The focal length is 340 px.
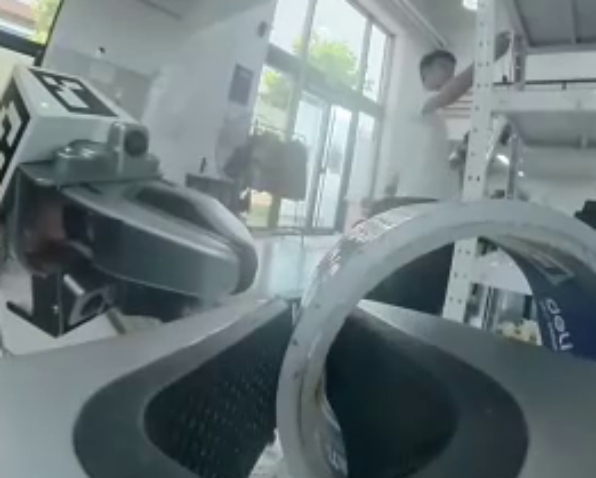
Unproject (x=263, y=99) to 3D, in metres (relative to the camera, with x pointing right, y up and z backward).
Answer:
(-0.469, 1.771, -4.233)

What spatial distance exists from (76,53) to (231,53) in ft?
5.750

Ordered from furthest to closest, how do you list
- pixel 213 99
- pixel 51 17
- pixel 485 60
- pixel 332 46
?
pixel 332 46, pixel 213 99, pixel 51 17, pixel 485 60

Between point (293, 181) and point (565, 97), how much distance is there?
3.889m

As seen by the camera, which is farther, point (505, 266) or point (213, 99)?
point (213, 99)

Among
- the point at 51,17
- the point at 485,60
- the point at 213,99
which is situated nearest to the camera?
the point at 485,60

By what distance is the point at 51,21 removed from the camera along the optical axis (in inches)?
92.71

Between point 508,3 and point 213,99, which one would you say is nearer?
point 508,3

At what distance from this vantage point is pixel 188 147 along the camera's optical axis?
356.0 centimetres

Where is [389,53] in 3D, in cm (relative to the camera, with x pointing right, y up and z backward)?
(163.6, 323.5, -542.4)

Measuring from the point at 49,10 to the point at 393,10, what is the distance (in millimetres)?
5076

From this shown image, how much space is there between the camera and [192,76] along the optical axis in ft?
11.080

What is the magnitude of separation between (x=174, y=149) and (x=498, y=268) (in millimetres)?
3351

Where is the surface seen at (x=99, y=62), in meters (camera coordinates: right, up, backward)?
(-1.866, 1.486, -2.677)

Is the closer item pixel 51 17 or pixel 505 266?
pixel 505 266

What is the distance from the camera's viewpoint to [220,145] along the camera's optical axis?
3.828 m

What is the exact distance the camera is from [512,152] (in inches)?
47.78

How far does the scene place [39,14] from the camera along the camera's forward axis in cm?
226.8

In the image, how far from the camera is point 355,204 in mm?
5740

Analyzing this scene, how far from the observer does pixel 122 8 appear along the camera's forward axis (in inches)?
104.38

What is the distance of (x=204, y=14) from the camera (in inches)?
116.63

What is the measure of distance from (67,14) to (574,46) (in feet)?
12.170

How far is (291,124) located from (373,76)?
200.9cm
